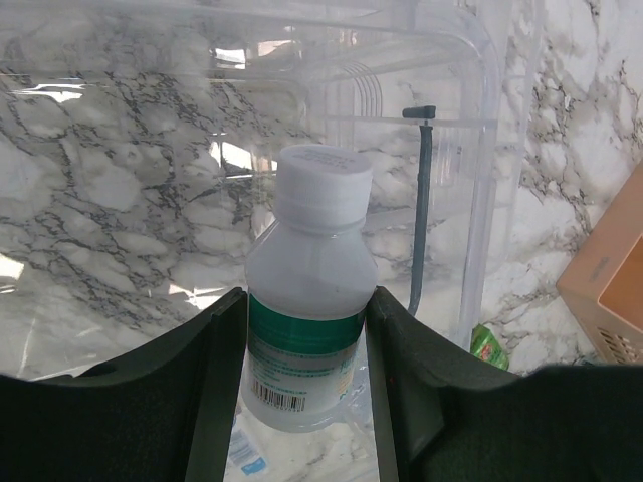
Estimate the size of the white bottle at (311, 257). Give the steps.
Physical size ≈ 10.0 cm
Edge pixels: (304, 431), (316, 145)
Size in pixels = √((316 - 304)² + (431 - 145)²) = 286 px
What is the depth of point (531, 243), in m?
0.369
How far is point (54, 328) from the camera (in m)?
0.194
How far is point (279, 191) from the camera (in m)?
0.117
